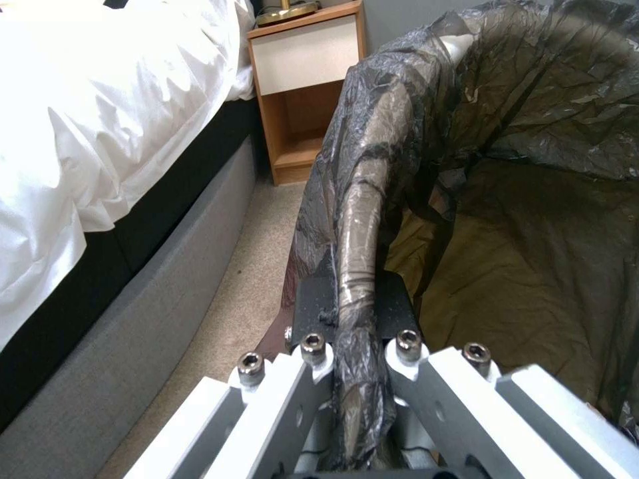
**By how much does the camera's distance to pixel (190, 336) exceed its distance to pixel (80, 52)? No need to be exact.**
0.22 m

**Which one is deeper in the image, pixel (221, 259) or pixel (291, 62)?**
pixel (291, 62)

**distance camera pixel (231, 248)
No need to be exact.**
0.90 m

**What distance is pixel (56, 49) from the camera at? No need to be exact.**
0.48 m

